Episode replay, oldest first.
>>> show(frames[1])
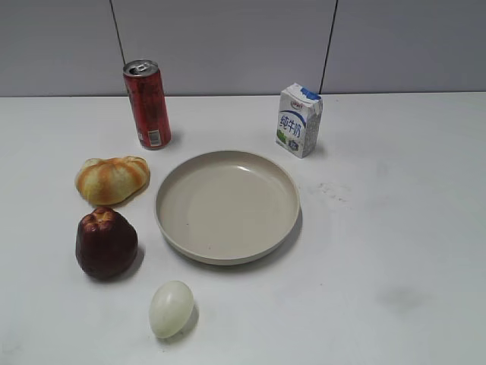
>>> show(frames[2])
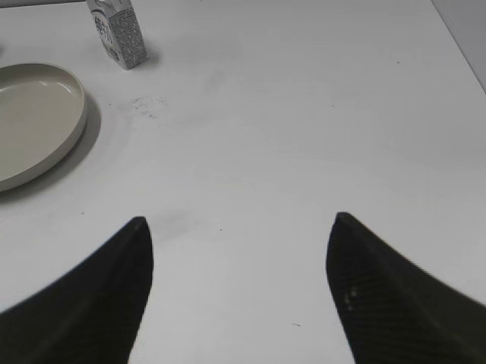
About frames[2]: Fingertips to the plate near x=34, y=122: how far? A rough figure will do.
around 0.44 m
